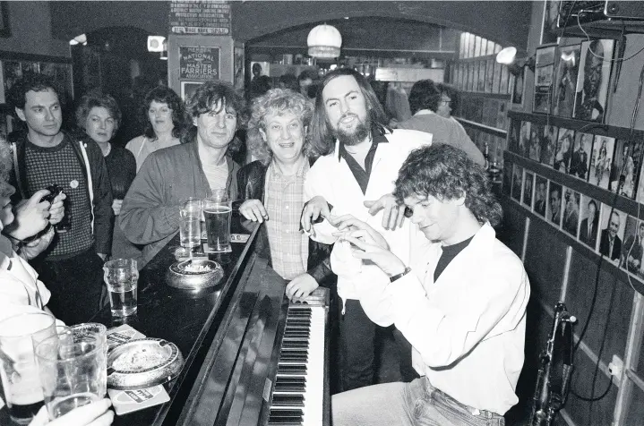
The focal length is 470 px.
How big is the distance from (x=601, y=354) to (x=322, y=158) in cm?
208

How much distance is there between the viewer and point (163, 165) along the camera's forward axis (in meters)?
2.71

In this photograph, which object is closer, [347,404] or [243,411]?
[243,411]

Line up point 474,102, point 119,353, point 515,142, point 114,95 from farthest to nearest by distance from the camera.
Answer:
point 114,95, point 474,102, point 515,142, point 119,353

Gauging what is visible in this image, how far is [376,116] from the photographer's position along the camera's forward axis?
2709 mm

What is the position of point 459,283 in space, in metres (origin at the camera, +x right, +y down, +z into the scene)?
(0.53, 0.27, 1.79)

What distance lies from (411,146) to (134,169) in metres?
2.34

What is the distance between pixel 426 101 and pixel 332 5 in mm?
2188

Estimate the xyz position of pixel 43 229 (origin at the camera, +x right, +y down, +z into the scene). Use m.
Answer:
(-1.45, 0.09, 2.43)

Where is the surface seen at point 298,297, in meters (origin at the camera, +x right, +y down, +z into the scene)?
(-0.12, 0.44, 2.43)

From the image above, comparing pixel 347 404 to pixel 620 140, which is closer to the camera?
pixel 347 404

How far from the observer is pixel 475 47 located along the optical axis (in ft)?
26.3

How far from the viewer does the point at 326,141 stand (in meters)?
2.68

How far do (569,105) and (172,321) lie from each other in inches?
125

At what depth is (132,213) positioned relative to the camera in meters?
2.59

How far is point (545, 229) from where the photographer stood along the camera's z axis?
3758 millimetres

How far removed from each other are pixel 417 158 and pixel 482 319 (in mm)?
704

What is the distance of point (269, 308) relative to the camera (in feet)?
6.66

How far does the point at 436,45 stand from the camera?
9531 mm

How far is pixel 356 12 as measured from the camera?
599cm

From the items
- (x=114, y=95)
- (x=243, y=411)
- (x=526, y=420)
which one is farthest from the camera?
(x=114, y=95)

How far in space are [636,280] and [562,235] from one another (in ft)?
3.24
